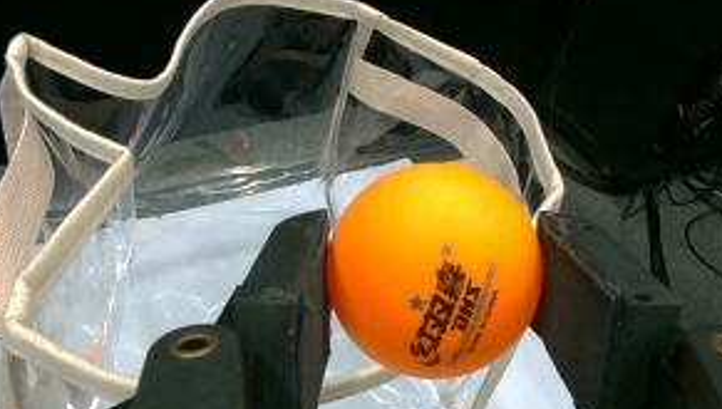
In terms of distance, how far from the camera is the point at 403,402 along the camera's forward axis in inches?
14.32

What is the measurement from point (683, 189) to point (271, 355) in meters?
1.86

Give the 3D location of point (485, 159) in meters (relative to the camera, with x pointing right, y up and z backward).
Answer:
(0.073, 0.026, -0.314)

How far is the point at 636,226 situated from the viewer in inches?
58.47

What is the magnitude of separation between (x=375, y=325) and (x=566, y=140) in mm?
1698

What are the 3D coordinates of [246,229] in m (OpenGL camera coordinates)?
(-0.094, -0.021, -0.455)

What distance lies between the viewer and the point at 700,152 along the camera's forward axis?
1627 mm

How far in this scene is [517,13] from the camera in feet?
4.32

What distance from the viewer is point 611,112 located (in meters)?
1.49

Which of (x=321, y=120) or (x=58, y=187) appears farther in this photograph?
(x=321, y=120)

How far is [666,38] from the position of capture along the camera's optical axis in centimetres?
129.8

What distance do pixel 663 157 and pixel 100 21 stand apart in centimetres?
148.5

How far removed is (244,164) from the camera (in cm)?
41.1

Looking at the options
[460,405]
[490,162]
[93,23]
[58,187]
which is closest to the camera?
[58,187]

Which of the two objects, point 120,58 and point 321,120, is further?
point 120,58

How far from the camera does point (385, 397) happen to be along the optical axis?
36.5 centimetres

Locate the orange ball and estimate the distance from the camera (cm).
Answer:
(435, 268), 7.9 cm

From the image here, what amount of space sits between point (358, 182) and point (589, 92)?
4.021 ft
